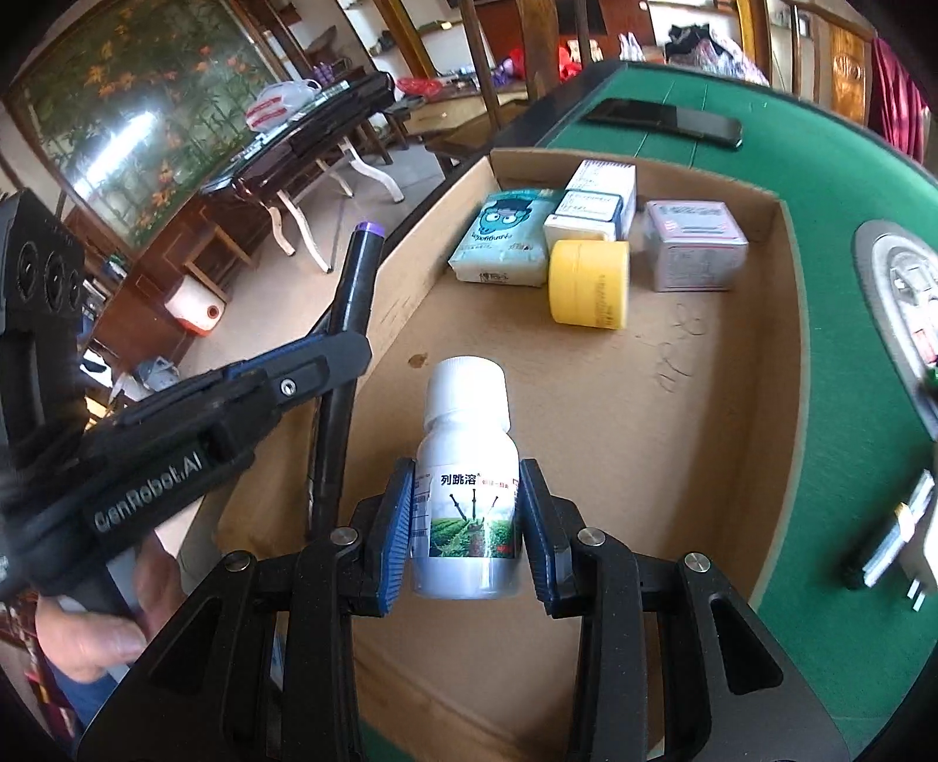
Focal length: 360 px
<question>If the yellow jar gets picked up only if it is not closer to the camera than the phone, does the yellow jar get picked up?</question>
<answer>no</answer>
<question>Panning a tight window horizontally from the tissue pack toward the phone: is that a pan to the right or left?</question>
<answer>right</answer>
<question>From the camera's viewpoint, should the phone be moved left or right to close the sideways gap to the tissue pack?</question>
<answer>left</answer>
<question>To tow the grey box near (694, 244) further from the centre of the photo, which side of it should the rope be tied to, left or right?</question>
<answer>right</answer>
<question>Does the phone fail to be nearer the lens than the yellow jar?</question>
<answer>yes</answer>
